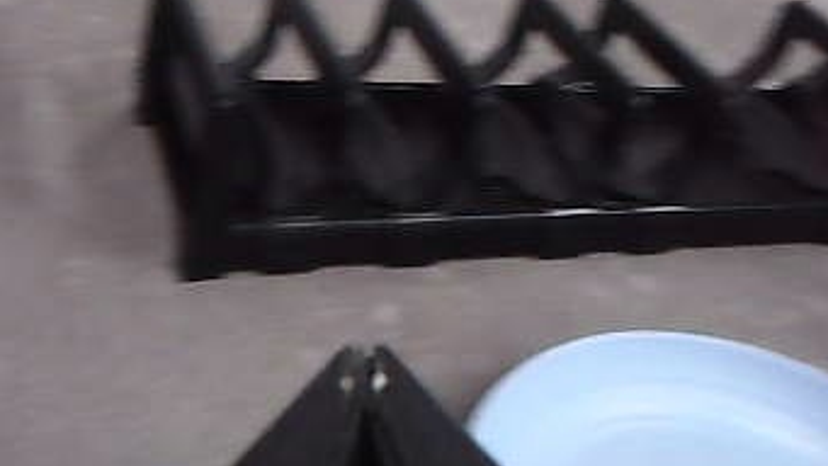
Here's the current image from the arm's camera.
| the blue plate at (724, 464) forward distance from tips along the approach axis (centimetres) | 20.7 |
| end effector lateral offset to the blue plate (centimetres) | right 12.5 |
